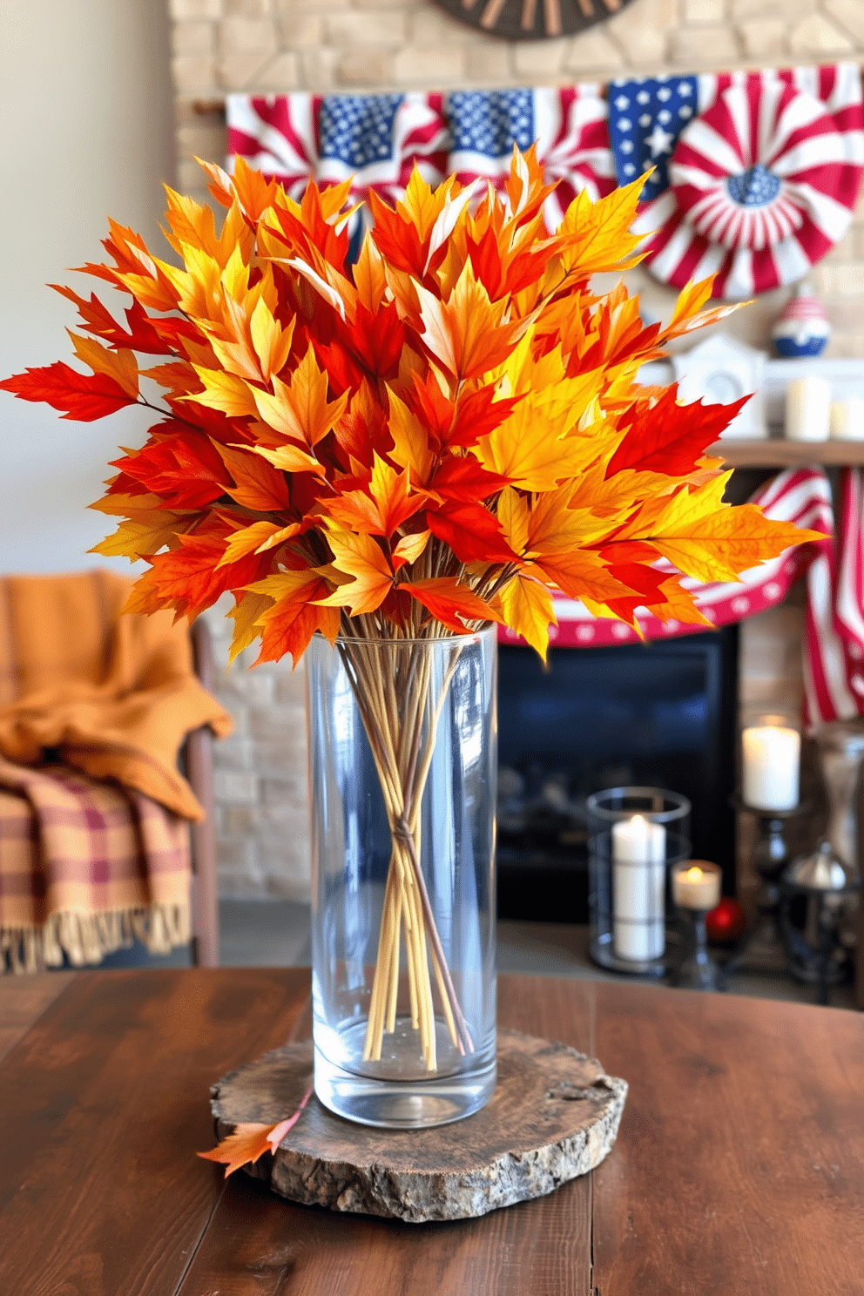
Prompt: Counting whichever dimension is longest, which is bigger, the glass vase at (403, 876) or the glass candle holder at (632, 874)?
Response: glass vase

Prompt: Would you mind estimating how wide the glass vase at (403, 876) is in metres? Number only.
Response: 0.108

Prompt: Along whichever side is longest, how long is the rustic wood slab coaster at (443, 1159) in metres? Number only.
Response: 0.244

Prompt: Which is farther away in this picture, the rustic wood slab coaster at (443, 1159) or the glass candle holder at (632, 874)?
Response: glass candle holder

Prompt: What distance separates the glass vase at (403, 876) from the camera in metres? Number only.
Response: 1.125

